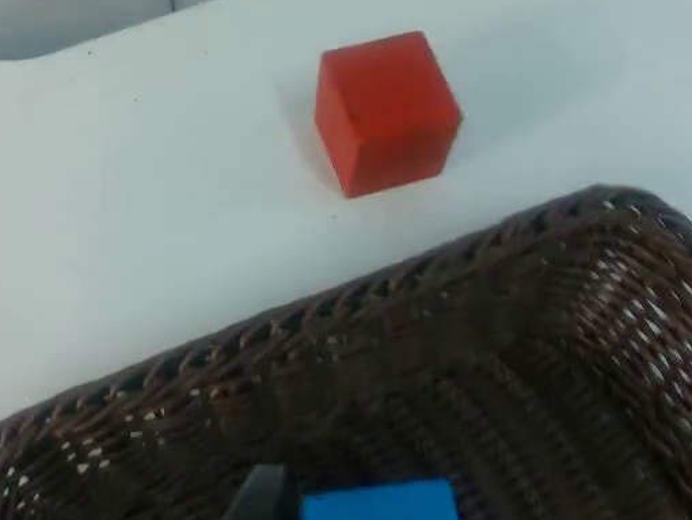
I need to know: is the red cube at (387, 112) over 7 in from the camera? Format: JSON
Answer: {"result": true}
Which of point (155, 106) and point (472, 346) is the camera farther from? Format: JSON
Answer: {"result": "point (155, 106)"}
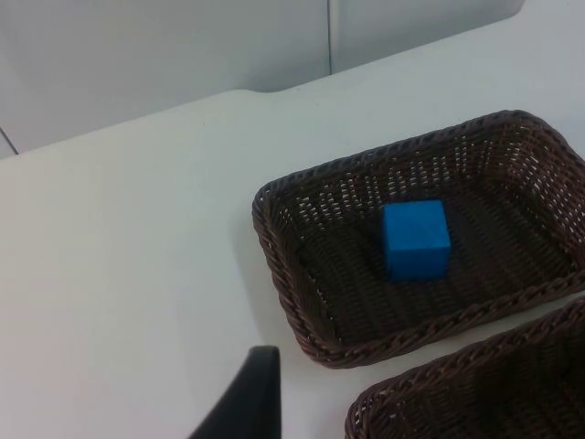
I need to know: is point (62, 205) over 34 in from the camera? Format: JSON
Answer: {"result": false}
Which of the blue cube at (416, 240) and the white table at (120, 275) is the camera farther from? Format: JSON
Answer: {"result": "white table"}
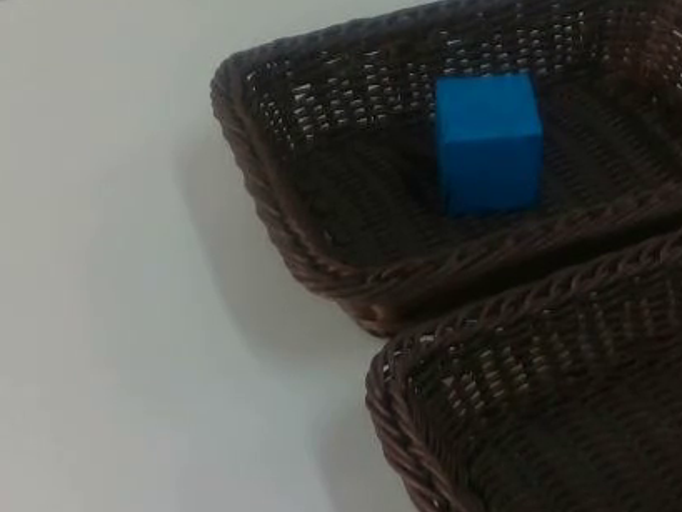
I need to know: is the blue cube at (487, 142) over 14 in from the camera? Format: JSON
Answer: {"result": true}
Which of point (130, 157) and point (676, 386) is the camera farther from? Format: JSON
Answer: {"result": "point (130, 157)"}
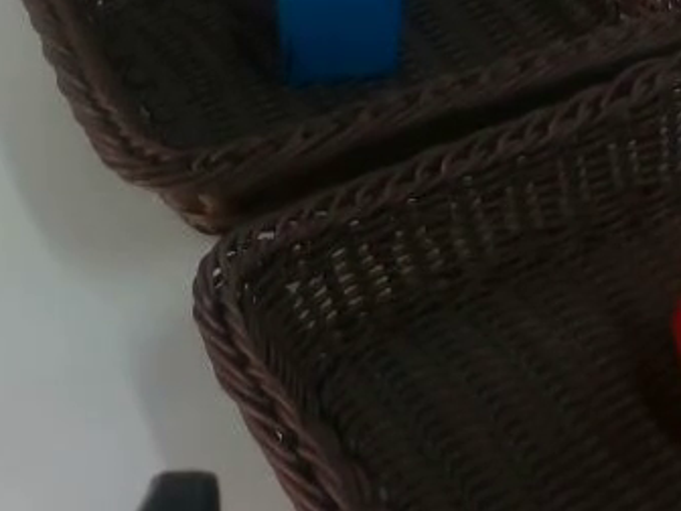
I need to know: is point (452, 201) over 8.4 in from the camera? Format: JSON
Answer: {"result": true}
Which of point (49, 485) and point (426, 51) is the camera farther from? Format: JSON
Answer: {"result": "point (426, 51)"}
